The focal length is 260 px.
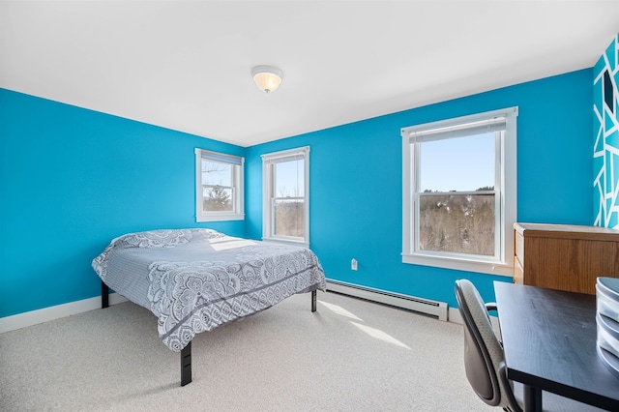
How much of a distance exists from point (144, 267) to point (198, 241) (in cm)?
125

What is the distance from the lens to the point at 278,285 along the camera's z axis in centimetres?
241

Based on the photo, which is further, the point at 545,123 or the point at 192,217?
the point at 192,217

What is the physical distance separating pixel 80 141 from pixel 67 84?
2.48ft

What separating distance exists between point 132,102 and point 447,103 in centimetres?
342

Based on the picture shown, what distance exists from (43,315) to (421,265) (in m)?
4.09

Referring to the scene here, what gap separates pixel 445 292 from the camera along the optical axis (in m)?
2.75

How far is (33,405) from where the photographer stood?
155 centimetres

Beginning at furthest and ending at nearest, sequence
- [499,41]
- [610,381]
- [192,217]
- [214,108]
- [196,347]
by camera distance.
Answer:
1. [192,217]
2. [214,108]
3. [196,347]
4. [499,41]
5. [610,381]

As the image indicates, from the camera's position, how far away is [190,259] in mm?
2361

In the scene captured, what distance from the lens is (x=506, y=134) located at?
2.43 meters

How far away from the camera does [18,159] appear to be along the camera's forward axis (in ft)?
8.30

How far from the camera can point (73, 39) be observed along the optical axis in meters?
1.75

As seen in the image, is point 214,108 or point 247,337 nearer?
point 247,337

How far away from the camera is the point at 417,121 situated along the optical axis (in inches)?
116

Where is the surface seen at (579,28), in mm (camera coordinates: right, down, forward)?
(1760, -1155, 1660)

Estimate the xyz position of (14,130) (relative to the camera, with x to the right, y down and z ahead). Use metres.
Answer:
(-2.90, -0.75, 2.51)

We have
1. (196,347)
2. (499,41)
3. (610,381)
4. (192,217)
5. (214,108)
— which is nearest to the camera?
(610,381)

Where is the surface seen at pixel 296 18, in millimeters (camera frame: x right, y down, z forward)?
(-81, -1163, 1585)

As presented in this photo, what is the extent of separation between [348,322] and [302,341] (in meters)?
0.60

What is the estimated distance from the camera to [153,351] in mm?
2141

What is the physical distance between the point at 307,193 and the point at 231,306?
2272 millimetres

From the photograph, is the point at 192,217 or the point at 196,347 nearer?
the point at 196,347
